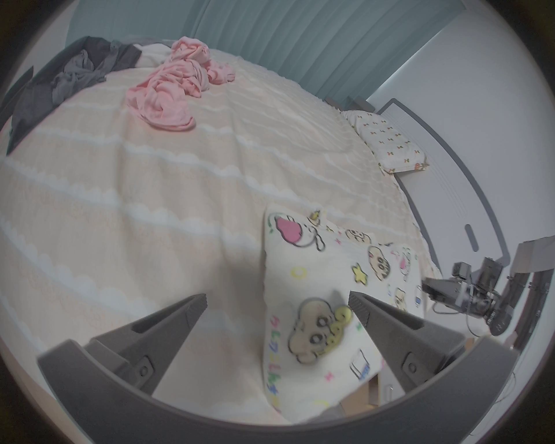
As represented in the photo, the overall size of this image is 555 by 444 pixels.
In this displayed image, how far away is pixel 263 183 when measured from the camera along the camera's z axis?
19.2 centimetres

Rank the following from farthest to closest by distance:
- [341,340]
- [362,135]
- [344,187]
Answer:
[362,135], [344,187], [341,340]

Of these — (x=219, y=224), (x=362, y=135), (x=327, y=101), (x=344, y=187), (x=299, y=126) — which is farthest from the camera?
(x=327, y=101)

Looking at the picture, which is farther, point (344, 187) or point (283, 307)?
point (344, 187)

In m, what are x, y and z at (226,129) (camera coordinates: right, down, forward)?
(-0.077, -0.143, 0.203)

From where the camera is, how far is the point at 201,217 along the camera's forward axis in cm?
13.3

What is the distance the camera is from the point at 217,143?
7.24 inches

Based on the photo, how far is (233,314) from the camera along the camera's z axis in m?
0.108

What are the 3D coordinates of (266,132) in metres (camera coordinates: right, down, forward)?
(-0.018, -0.167, 0.254)

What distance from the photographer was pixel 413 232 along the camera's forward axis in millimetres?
529

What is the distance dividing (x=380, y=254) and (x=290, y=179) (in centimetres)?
16.1

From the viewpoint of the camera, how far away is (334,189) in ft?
0.937

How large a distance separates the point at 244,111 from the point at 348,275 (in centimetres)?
33.6

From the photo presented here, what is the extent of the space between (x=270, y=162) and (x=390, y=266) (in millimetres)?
215

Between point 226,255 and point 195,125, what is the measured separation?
19.8cm

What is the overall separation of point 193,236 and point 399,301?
0.247 meters

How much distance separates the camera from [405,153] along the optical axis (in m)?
0.687

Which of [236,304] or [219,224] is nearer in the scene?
[236,304]

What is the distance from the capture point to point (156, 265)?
9.6 cm

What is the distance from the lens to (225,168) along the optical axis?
0.563ft

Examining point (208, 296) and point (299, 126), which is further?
point (299, 126)

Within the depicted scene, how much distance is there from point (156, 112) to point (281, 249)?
252 mm

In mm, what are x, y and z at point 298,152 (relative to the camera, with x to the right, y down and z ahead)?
(43, -135, 274)
